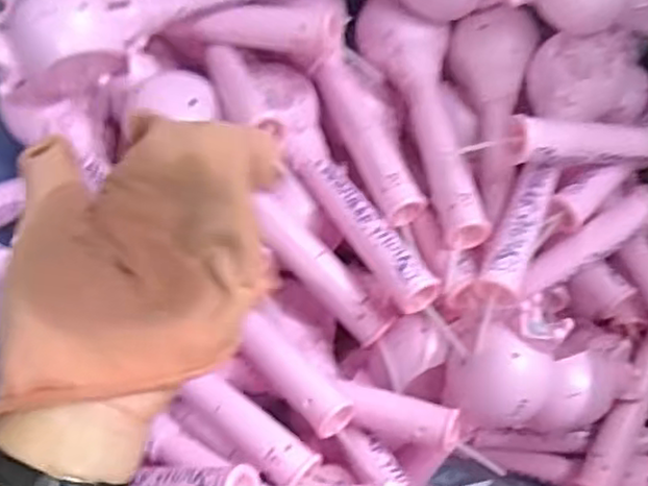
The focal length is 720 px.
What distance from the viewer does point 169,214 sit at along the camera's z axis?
358 millimetres

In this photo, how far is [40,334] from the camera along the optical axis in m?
0.29

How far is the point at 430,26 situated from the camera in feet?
2.24

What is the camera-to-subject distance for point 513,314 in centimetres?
54.0

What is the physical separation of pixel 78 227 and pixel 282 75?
1.266 feet

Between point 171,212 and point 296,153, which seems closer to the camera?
point 171,212

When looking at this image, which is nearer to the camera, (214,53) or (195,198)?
(195,198)

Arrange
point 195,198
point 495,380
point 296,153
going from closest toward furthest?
point 195,198, point 495,380, point 296,153

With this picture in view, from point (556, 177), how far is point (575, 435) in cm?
23.7

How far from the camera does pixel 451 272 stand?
1.902 ft

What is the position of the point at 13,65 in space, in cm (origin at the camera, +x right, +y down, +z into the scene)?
(-24.3, -13.9, 62.6)

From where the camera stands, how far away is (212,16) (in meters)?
0.66

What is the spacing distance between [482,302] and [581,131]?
162 mm

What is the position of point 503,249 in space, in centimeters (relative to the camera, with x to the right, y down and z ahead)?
(14.4, 0.6, 56.0)

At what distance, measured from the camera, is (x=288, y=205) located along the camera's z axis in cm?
64.5

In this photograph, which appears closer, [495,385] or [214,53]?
[495,385]

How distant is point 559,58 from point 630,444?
0.35 m

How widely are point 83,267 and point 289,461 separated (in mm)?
274

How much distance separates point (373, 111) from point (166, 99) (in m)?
0.18

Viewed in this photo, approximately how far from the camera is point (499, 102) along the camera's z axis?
669mm

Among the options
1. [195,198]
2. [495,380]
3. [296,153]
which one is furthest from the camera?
[296,153]

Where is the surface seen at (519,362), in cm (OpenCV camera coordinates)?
(15.1, 9.2, 53.3)

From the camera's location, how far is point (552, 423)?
588mm
